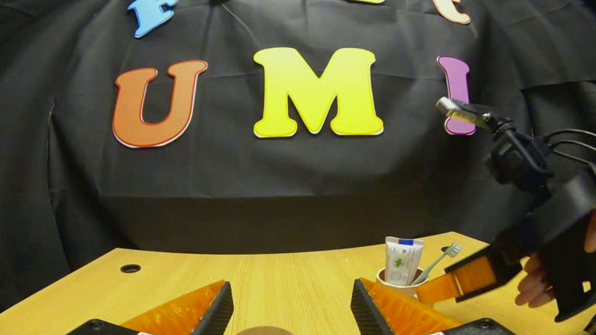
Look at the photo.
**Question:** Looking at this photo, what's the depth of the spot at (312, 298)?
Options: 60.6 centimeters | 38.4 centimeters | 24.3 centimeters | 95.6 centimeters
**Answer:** 38.4 centimeters

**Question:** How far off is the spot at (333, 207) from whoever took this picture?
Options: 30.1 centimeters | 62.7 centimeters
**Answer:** 62.7 centimeters

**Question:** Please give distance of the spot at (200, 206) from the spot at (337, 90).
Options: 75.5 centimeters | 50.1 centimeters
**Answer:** 50.1 centimeters

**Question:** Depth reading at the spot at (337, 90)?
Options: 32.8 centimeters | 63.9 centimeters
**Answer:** 63.9 centimeters

